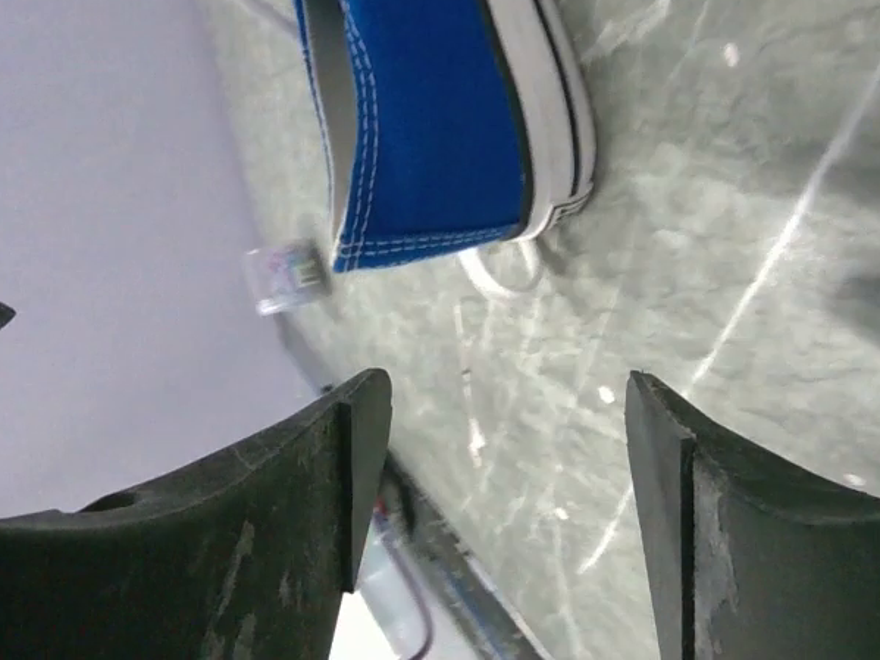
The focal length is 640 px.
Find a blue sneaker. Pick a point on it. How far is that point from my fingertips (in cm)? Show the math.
Where the fingertips would meet: at (506, 384), depth ≈ 14.9 cm
Blue sneaker: at (462, 149), depth ≈ 18.3 cm
Ahead = object depth − fingertip depth = 18.3 − 14.9 = 3.4 cm
Right of the fingertips ≈ -1.4 cm
Down from the fingertips ≈ -6.3 cm
Distance = √(ahead² + right² + down²) = √(3.4² + (-1.4)² + (-6.3)²) = 7.3 cm
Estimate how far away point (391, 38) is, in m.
0.176
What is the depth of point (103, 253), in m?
0.686
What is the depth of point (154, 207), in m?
0.698
